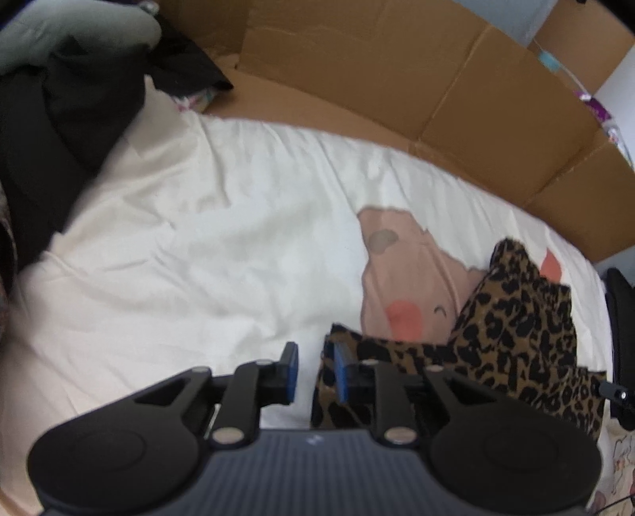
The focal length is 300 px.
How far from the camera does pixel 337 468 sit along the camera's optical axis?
45 millimetres

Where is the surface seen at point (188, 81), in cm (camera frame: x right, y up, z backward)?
(-15.6, 22.5, -27.8)

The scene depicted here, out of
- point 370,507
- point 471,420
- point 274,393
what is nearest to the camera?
point 370,507

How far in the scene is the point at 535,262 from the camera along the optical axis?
31.1 centimetres

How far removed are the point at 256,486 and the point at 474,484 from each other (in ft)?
0.13

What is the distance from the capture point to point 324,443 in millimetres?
54

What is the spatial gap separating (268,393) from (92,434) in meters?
0.06

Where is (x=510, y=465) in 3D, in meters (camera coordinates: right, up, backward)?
(0.039, -0.040, -0.039)

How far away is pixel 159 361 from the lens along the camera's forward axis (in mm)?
170

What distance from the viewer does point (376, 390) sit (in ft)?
0.26

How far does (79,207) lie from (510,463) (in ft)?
0.96

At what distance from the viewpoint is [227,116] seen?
0.30 meters

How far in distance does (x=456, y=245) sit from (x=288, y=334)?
198 millimetres

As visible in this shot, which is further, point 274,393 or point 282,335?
point 282,335

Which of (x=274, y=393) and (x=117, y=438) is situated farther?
(x=274, y=393)

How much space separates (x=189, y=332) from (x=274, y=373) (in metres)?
0.12

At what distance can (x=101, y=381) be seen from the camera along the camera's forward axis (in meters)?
0.15

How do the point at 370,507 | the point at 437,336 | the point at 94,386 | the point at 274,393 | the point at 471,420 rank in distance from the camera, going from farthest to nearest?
the point at 437,336 > the point at 94,386 > the point at 274,393 > the point at 471,420 > the point at 370,507

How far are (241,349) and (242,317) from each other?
0.075 feet

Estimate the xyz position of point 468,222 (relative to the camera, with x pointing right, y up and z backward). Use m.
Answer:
(0.173, 0.052, -0.304)

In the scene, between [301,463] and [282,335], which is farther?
[282,335]

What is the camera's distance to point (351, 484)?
0.04m

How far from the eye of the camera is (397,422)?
6.1cm
